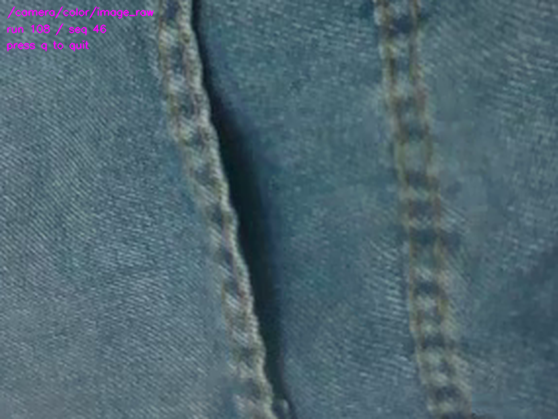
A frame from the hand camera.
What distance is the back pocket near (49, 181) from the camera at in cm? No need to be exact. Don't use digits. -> Twenty-four centimetres
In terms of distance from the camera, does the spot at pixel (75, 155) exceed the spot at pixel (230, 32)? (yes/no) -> Yes
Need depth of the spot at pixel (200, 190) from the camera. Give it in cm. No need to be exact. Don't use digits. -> Twenty-one centimetres
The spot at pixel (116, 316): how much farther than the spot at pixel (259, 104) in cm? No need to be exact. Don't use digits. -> Three centimetres
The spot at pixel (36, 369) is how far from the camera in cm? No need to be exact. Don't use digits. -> Twenty-six centimetres
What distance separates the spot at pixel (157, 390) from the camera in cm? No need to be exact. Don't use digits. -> Twenty-three centimetres
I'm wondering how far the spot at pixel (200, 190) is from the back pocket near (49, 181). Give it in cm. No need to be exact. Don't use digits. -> Four centimetres
